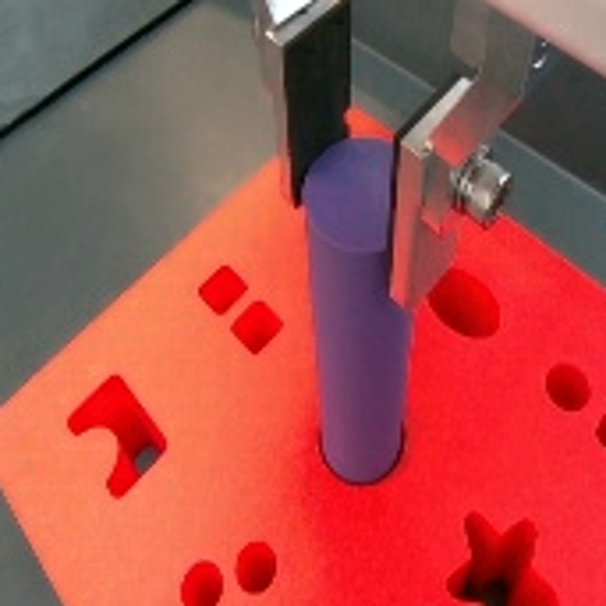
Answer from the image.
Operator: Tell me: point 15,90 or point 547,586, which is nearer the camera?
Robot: Point 547,586.
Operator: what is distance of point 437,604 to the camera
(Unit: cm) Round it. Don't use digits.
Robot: Nineteen centimetres.
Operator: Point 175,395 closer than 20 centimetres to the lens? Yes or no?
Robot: No.
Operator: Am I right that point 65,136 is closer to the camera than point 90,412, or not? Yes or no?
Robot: No.
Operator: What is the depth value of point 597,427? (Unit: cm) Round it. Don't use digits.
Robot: Twenty-one centimetres.
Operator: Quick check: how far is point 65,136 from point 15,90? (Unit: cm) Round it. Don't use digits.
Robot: Five centimetres.
